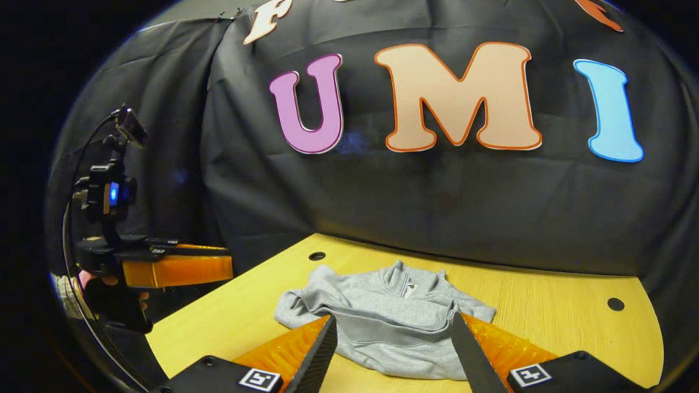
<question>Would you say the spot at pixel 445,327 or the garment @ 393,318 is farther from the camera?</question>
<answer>The garment @ 393,318, I'd say.</answer>
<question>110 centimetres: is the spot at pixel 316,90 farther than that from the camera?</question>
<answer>no</answer>
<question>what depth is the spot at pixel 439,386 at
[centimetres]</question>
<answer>22.4 centimetres or so.</answer>
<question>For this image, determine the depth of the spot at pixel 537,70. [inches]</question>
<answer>Close to 13.3 inches.</answer>
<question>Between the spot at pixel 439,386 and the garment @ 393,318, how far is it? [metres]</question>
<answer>Close to 0.183 metres.</answer>
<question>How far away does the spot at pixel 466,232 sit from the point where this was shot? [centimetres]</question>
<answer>The depth is 54.6 centimetres.</answer>
